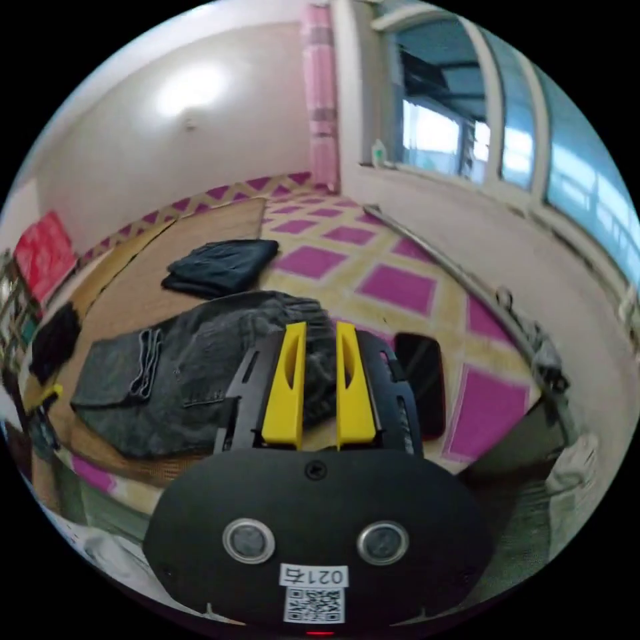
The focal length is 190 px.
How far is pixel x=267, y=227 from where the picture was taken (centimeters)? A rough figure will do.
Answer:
88 centimeters.
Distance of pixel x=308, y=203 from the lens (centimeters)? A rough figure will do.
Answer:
123 centimeters or so.
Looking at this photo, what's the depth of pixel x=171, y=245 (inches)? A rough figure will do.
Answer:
34 inches from the camera.
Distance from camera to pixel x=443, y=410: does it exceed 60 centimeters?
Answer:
no
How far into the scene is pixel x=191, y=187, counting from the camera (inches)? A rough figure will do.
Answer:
Close to 52 inches.
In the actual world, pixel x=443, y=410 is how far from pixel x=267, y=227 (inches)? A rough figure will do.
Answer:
Around 40 inches.
